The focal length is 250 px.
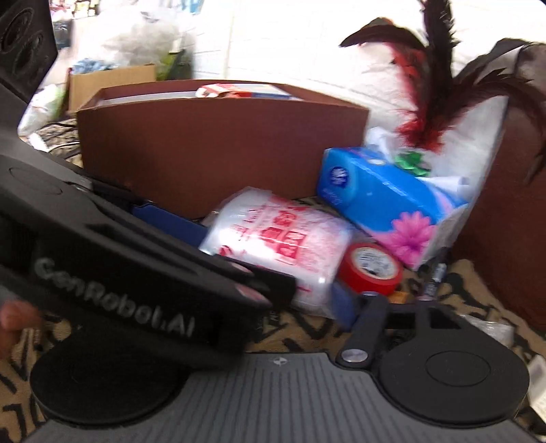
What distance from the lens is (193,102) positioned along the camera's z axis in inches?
5.83

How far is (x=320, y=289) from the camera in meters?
0.138

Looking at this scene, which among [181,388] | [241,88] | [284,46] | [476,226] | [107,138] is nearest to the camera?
[181,388]

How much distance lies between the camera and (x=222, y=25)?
0.571m

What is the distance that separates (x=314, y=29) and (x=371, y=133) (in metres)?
0.233

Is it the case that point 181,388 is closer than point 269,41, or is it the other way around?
point 181,388

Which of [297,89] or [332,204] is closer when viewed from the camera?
[332,204]

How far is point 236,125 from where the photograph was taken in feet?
0.584

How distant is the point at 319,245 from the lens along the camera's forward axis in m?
0.149

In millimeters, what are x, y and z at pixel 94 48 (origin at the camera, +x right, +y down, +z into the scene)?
(-704, -654, 591)

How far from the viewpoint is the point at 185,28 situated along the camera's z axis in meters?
0.857

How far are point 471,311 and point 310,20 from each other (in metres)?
0.454

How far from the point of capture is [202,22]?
0.688 m

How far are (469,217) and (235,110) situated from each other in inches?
9.31

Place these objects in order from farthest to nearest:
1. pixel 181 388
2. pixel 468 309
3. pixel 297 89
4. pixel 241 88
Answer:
pixel 297 89, pixel 241 88, pixel 468 309, pixel 181 388

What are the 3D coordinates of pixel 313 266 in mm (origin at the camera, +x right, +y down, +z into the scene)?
(18, 25, 142)

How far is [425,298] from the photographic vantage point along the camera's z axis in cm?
15.0

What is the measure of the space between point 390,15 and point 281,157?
0.242 metres

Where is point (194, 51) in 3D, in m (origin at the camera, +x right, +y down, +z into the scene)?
(-0.340, -0.666, 0.791)

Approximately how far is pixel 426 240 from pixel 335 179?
107mm

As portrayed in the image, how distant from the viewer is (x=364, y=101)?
29.8 cm

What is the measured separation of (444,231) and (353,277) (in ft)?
0.316

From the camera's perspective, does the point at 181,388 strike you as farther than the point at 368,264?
No
